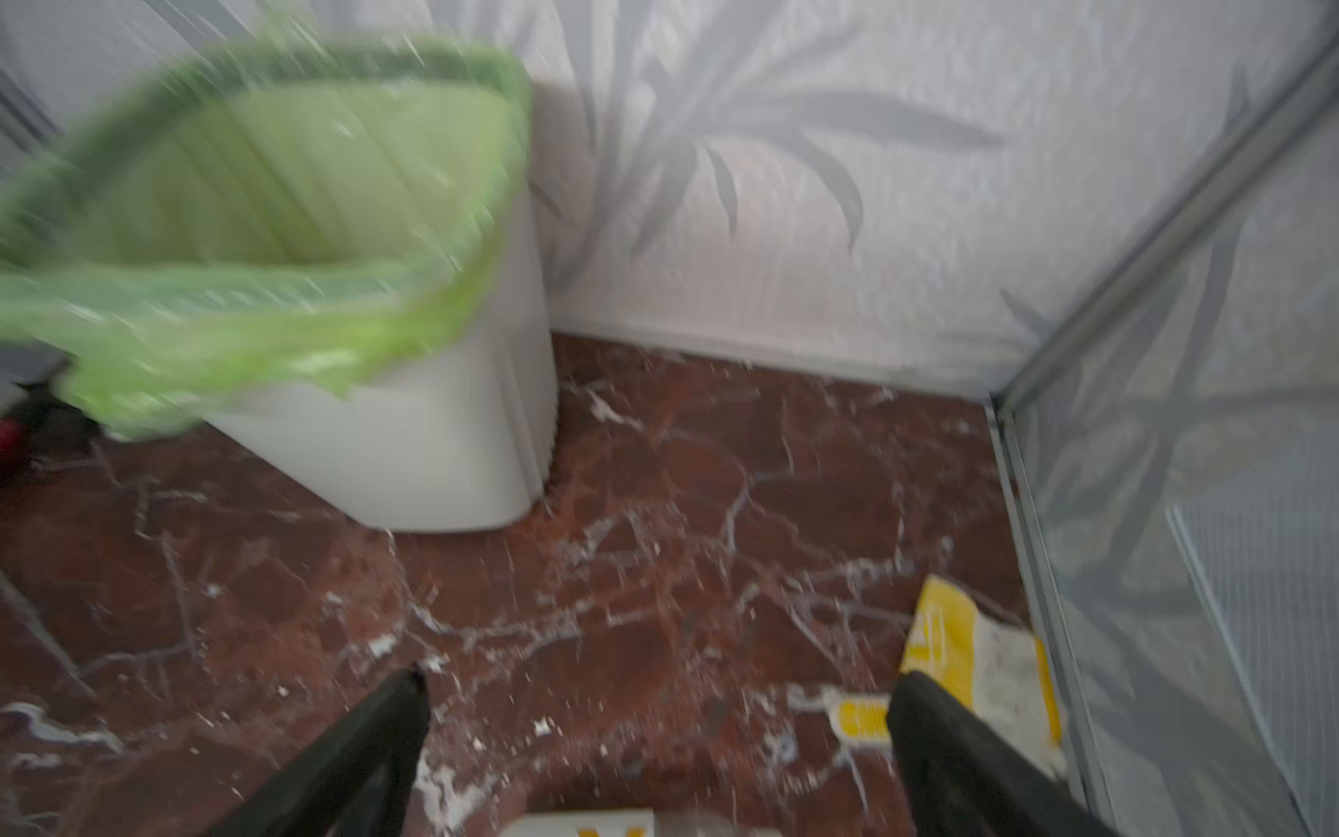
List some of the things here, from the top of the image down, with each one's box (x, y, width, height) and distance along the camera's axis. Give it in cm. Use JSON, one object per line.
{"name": "green plastic bag", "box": [0, 36, 531, 402], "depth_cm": 35.9}
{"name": "white trash bin", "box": [206, 188, 351, 344], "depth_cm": 31.7}
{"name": "yellow and white packet", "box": [827, 575, 239, 203], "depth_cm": 37.9}

